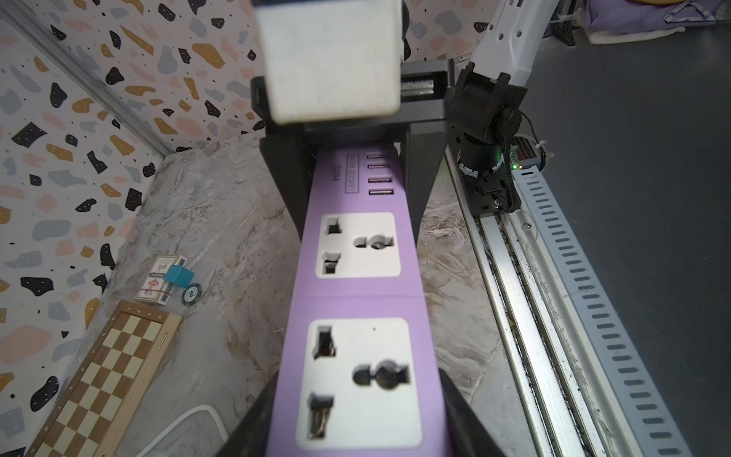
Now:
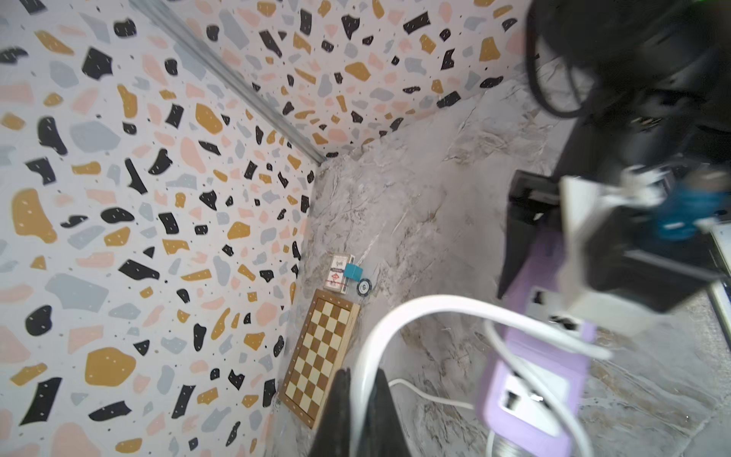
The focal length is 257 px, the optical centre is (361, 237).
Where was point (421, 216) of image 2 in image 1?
[269, 212]
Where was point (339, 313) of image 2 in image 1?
[147, 327]
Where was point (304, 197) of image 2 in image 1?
[134, 191]
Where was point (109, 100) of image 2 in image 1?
out of view
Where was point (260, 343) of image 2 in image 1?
[2, 390]
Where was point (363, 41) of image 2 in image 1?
[213, 22]
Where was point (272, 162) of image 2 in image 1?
[78, 135]
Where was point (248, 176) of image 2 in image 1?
[22, 142]
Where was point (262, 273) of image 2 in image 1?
[26, 281]
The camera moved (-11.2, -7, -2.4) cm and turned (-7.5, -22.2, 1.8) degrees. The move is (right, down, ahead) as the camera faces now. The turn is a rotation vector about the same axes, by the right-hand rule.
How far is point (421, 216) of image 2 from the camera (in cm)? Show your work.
In image 1: (269, 212)
Lens distortion: small
With the camera's turn undone = (269, 212) rotated by (7.5, 22.2, -1.8) degrees = (370, 181)
Parallax in x = 370 − 421 = -51 px
Pixels from centre = 370 − 361 = 9 px
Depth = (focal length × move right − pixels from centre × move ahead) / parallax = (257 × (-11.2) − 9 × (-2.4)) / (-51) = (-2878.4 − (-21.6)) / (-51) = -2856.8 / (-51) = 56.0 cm
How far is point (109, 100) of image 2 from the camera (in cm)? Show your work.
In image 1: out of view, so can't triangulate
Depth by eye ≈ 45.0 cm
